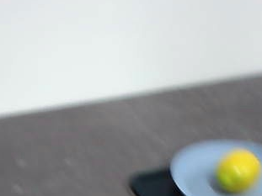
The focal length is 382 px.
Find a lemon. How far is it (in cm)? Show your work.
Location: (238, 169)
Endpoints: (221, 188), (253, 155)
Apparent span = √((253 − 221)² + (188 − 155)²) = 46 px
Actual span ≈ 6.5 cm
Distance from the camera = focal length × actual span ÷ apparent span = 382 × 6.5 ÷ 46 = 54.0 cm
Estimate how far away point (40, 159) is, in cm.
66.4
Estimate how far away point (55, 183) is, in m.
0.603
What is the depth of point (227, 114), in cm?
79.8
